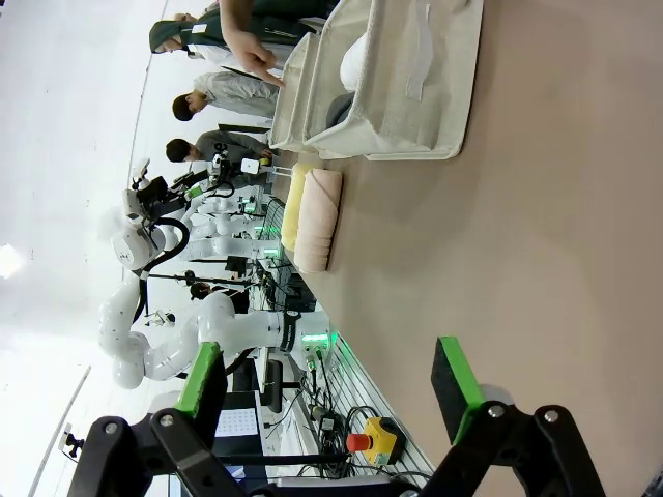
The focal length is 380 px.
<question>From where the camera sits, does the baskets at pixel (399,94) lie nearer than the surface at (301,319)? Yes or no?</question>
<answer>yes</answer>
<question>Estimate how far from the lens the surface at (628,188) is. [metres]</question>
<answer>0.192m</answer>
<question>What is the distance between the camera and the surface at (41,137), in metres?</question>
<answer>3.699m</answer>
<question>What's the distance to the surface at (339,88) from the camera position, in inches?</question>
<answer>23.2in</answer>
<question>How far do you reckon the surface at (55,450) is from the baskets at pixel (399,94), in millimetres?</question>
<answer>3610mm</answer>
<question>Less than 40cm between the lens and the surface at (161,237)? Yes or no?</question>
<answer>no</answer>
